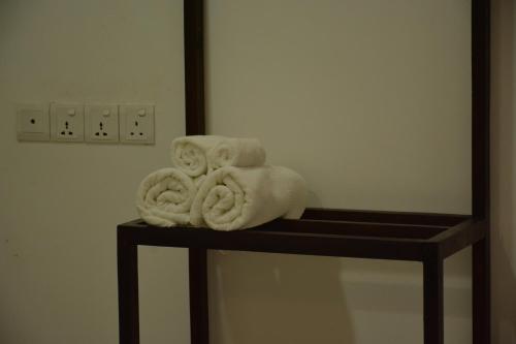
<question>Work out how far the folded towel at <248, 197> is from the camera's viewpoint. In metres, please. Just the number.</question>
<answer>2.502</answer>
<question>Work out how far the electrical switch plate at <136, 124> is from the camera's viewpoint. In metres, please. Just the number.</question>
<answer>2.993</answer>
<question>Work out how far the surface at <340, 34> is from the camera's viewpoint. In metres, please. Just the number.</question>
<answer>2.809</answer>
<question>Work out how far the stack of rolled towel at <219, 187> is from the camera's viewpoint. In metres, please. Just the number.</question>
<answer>2.531</answer>
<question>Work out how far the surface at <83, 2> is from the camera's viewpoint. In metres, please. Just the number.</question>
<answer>3.038</answer>
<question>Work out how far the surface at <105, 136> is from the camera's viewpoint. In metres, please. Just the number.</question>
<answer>3.024</answer>
